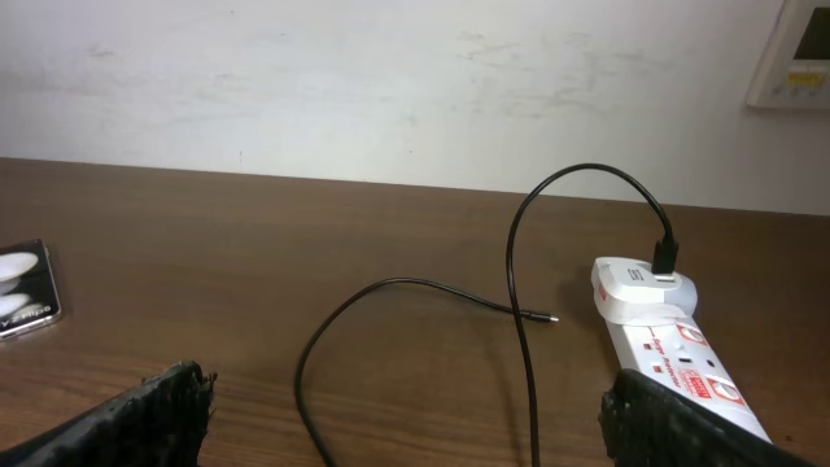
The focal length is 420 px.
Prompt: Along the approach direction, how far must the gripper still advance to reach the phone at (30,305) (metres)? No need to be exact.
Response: 0.23 metres forward.

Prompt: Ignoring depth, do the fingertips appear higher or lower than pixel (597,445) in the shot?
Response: In the shot, the fingertips appear higher than pixel (597,445).

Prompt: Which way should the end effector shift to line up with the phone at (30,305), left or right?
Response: I'm going with left.

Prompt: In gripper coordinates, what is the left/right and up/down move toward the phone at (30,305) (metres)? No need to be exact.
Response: Go 0.34 metres left and 0.14 metres down.

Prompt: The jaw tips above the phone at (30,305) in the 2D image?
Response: No.

